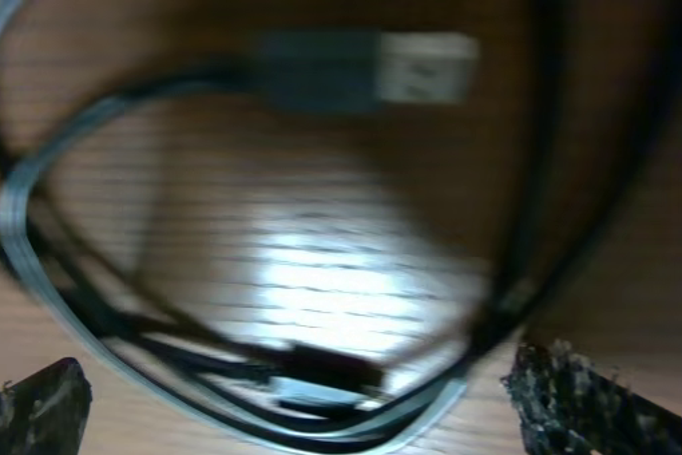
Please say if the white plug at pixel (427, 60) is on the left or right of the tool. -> Right.
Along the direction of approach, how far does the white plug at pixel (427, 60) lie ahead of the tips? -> About 0.009 m.
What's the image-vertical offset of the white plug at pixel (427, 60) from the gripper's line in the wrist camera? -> 0.068 m up.
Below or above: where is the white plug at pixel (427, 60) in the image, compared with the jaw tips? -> Above.
